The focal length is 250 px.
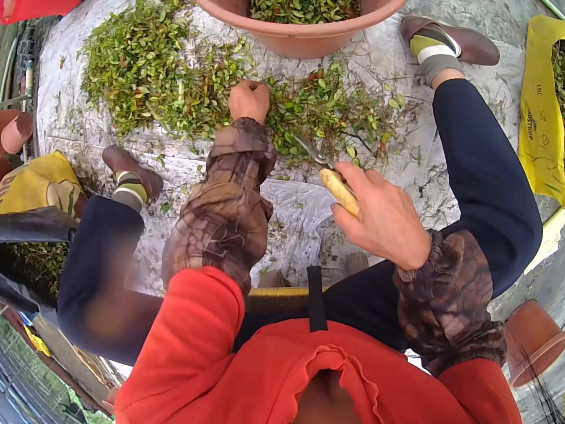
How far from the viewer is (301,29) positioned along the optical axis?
0.209 metres

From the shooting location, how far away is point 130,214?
47.8cm

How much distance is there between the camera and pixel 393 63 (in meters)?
0.412

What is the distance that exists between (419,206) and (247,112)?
0.418m

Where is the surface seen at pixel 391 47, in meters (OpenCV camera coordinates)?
(0.224, -0.338, 0.398)

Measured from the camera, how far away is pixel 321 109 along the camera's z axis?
0.453m

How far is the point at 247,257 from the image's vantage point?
334 mm

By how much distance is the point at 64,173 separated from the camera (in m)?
0.590

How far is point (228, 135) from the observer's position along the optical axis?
339mm

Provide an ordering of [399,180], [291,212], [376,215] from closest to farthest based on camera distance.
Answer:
[376,215] → [399,180] → [291,212]

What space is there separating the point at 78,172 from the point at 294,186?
2.702ft

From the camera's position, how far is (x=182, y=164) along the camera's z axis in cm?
57.0

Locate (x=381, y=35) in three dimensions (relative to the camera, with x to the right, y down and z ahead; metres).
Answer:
(0.202, -0.360, 0.388)

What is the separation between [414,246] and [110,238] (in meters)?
0.513

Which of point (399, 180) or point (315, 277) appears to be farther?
point (399, 180)

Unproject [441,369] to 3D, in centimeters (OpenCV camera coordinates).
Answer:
(20.5, 20.3, 22.6)

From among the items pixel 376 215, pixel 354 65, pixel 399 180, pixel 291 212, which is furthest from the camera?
pixel 291 212

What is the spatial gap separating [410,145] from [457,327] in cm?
37.4

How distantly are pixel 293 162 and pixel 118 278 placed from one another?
0.411 metres

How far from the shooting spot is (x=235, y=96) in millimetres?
389

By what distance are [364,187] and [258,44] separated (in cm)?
39.3
